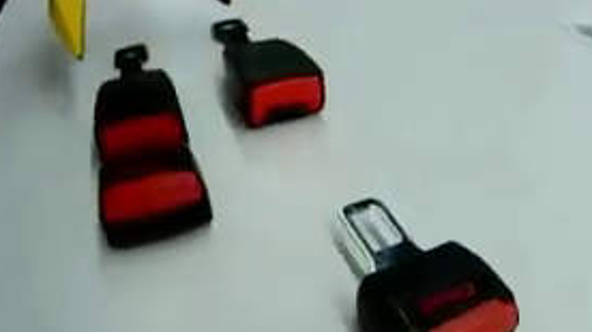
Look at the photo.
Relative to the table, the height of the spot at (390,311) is 1.1 inches.
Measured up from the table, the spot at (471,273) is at 1.2 inches.
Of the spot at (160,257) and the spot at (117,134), the spot at (160,257) is lower.
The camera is 6.4 inches above the table.
